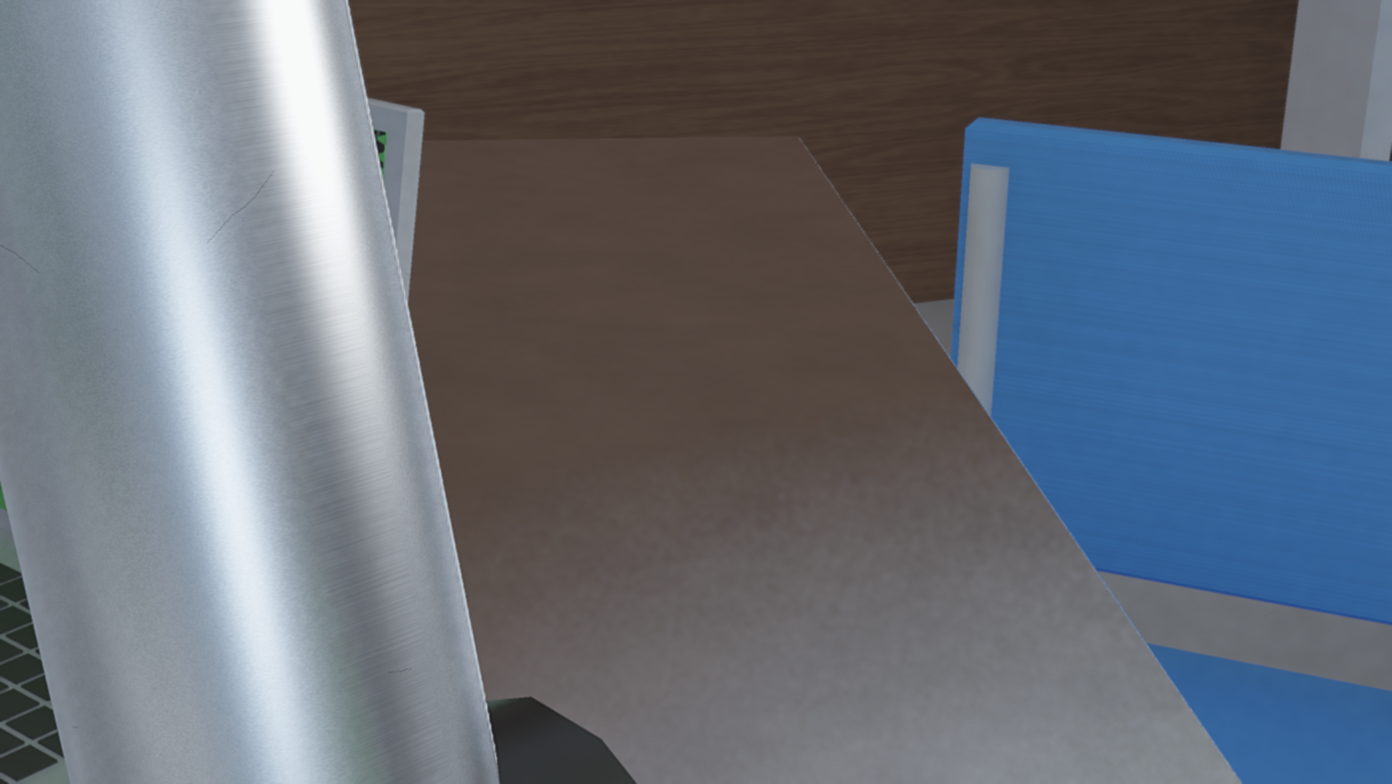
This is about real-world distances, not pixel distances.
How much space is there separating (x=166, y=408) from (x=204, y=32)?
0.06 m

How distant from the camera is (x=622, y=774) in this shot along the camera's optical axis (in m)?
0.38

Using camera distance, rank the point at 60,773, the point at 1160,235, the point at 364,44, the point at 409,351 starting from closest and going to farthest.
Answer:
the point at 409,351, the point at 60,773, the point at 1160,235, the point at 364,44

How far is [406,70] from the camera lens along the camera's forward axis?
323.8cm

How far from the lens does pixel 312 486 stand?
0.33m

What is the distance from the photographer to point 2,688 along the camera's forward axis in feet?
2.39

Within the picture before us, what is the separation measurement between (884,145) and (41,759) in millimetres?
3046

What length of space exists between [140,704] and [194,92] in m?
0.10

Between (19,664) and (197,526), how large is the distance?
0.46 metres

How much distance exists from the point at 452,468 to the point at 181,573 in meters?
0.64

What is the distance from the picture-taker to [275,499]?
0.33 metres

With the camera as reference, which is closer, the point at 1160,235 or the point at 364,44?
the point at 1160,235

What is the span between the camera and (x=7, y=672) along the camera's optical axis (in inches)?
29.11

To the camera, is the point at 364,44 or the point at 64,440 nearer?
the point at 64,440

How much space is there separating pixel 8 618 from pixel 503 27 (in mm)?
2589

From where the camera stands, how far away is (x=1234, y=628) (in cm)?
255.3

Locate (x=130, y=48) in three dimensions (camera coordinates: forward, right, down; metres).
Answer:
(0.311, -0.088, -0.053)

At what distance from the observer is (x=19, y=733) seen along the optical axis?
701mm

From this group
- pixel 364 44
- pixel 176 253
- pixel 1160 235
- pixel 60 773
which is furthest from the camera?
pixel 364 44

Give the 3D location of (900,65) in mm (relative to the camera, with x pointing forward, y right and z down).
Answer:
(3579, 364, -582)

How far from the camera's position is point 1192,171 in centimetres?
138.6

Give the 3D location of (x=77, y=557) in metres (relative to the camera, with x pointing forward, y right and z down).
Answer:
(0.328, -0.101, 0.027)

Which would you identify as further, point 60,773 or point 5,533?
point 5,533
